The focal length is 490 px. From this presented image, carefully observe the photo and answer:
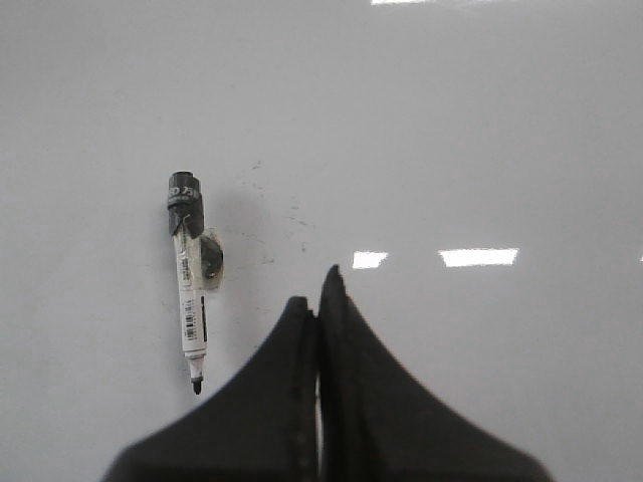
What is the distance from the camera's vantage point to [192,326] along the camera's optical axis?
302mm

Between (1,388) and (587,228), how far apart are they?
0.40m

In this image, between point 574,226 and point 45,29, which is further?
point 45,29

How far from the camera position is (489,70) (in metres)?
0.36

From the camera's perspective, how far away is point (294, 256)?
335 mm

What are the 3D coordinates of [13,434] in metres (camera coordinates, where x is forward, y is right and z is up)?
(0.313, -0.195, -0.136)

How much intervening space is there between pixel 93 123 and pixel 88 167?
0.03 metres

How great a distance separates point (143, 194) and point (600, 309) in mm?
316

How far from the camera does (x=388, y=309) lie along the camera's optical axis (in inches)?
12.90

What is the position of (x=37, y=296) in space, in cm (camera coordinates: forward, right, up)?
(32.9, -18.9, -5.2)

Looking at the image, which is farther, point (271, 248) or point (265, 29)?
point (265, 29)

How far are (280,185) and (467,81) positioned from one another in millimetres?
153

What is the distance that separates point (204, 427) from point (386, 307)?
0.27m

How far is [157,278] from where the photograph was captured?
1.091 ft

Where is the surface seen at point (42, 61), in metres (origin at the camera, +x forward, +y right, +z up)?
(0.361, -0.203, 0.114)

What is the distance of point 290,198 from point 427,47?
0.15 m

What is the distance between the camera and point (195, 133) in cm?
35.1

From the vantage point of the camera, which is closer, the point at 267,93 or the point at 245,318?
the point at 245,318

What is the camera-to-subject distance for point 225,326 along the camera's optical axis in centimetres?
32.7

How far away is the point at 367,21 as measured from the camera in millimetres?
364

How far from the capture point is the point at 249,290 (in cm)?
33.1
